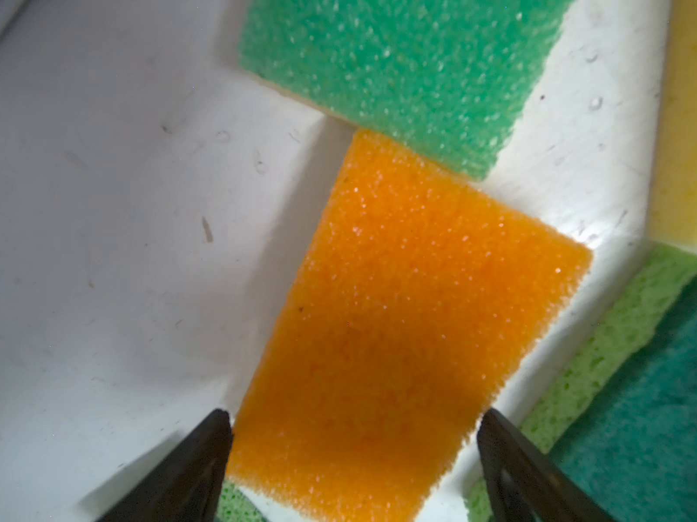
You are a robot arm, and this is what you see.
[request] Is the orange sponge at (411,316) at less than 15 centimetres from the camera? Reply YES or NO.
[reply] YES.
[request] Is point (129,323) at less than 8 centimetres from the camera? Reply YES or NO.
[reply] NO.
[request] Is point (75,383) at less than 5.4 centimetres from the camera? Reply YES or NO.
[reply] NO.
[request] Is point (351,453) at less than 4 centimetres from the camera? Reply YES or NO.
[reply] NO.
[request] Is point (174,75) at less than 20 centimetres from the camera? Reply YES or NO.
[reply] YES.
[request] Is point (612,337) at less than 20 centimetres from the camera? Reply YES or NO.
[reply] YES.
